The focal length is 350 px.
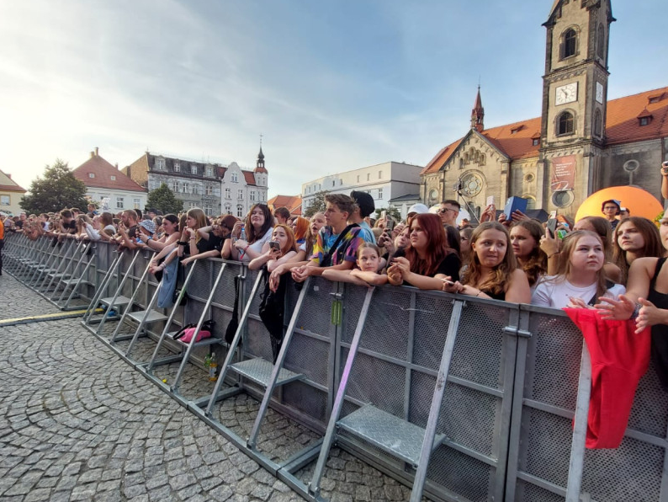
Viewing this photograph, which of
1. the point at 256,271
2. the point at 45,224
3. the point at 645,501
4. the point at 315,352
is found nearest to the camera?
the point at 645,501

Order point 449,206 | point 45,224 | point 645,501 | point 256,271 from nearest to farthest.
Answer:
point 645,501
point 256,271
point 449,206
point 45,224

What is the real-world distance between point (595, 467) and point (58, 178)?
50.2 m

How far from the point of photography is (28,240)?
13.4 metres

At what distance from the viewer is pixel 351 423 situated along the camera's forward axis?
2776 mm

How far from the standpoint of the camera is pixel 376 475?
306 cm

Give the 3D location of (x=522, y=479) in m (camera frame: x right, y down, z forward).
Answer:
(1.23, 1.51, 2.38)

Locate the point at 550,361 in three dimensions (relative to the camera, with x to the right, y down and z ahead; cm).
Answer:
(133, 70, 228)

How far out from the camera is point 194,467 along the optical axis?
294cm

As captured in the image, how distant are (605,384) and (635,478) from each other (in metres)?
0.61

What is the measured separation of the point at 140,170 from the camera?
5634cm

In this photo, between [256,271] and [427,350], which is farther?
[256,271]

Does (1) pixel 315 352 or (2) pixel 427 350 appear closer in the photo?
(2) pixel 427 350

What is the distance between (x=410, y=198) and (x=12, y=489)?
63.5 meters

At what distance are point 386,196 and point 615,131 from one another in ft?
110

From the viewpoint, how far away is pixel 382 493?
2845 millimetres

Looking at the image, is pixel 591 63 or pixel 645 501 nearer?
pixel 645 501

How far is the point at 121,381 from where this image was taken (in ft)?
14.5

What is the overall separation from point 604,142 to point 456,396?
45068mm

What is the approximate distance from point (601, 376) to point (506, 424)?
67cm

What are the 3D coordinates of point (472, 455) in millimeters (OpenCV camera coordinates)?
(976, 1469, 2556)

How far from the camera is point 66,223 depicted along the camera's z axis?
36.5ft

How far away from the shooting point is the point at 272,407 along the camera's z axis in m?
4.05
